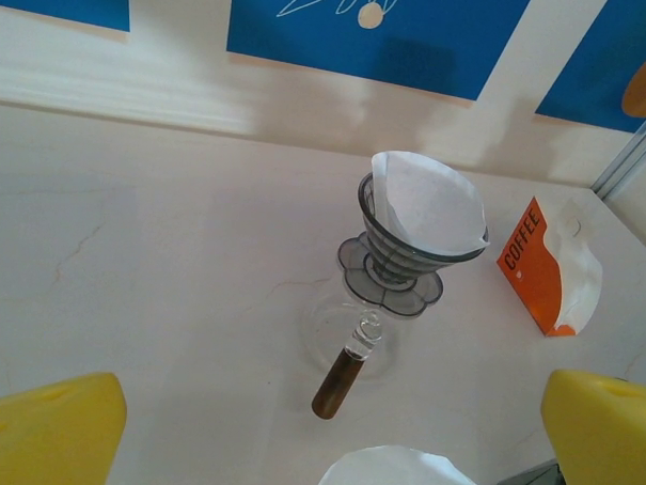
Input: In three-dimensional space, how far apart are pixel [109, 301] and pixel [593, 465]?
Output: roughly 16.4 in
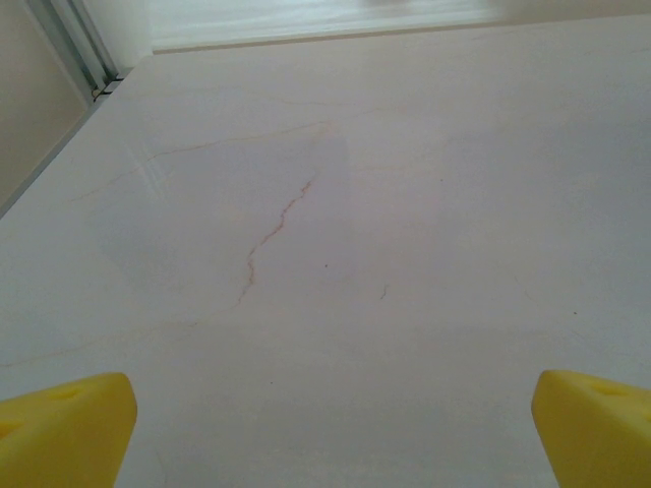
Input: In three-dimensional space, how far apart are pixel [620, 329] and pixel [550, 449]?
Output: roughly 4.2 in
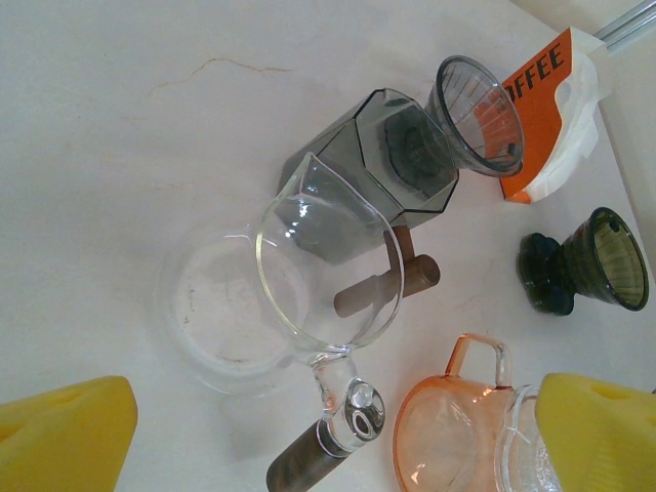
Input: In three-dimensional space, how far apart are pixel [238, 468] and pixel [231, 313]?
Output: roughly 3.5 in
